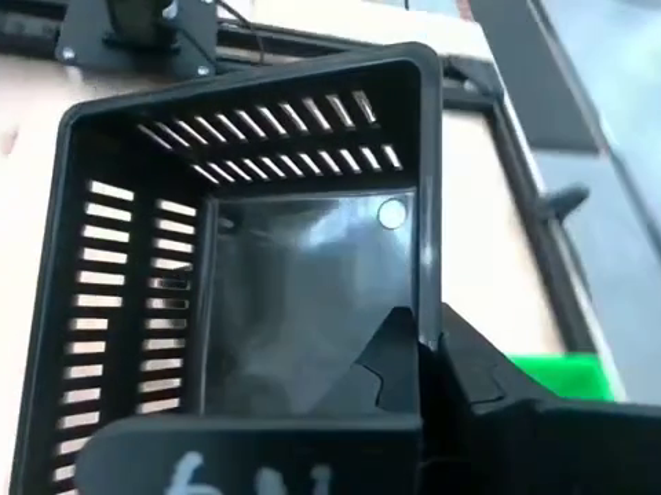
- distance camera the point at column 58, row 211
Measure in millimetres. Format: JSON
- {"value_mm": 155}
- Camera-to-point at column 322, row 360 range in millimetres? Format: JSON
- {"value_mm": 168}
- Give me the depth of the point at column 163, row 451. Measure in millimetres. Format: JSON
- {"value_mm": 35}
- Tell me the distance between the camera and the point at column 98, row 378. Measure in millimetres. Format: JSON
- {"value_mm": 164}
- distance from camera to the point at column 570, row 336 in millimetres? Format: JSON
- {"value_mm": 385}
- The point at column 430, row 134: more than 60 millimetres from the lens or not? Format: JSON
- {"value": true}
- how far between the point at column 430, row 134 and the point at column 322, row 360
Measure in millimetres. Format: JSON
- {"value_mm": 100}
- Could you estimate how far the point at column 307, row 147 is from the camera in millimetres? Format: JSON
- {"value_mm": 157}
